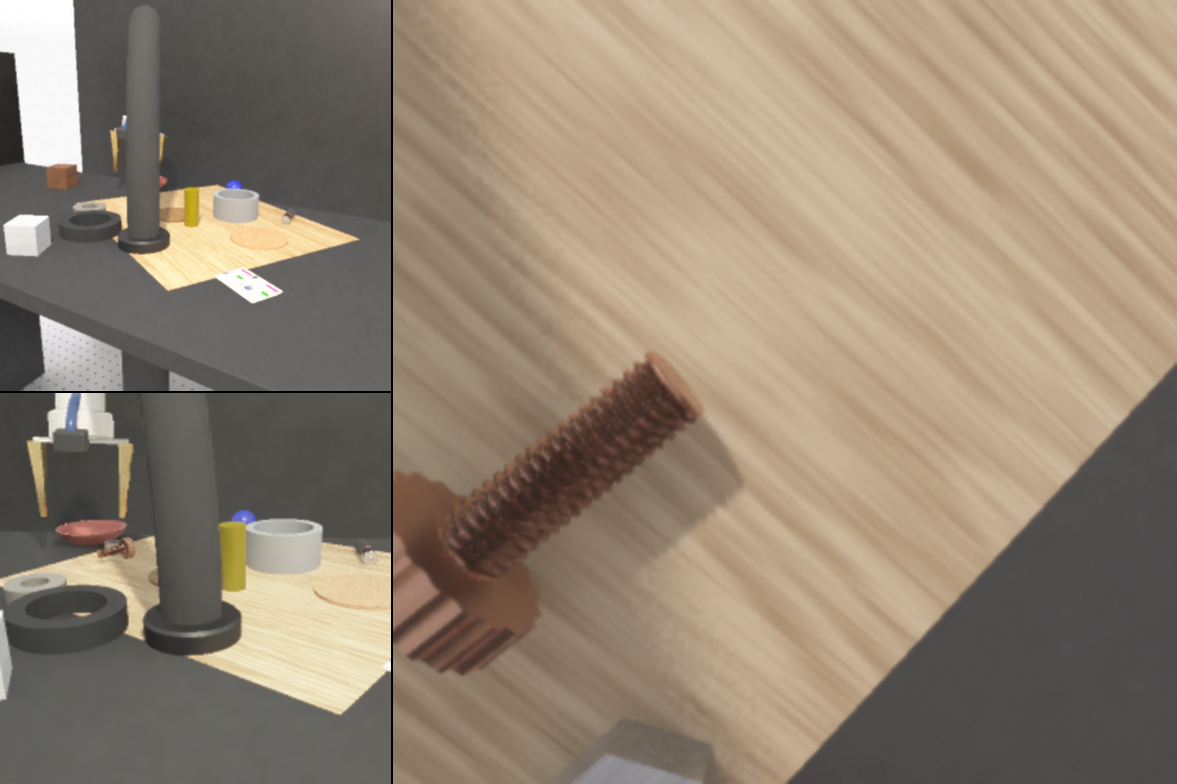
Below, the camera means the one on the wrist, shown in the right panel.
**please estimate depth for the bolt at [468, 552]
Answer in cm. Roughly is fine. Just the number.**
13

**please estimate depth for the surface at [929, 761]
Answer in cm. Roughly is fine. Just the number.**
15

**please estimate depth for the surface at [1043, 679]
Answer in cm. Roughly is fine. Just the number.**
15

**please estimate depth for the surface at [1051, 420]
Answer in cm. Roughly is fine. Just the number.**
15

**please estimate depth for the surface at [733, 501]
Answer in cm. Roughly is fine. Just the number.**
15

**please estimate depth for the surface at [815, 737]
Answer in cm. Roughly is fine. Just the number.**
15

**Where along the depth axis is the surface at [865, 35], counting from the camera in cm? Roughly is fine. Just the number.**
14

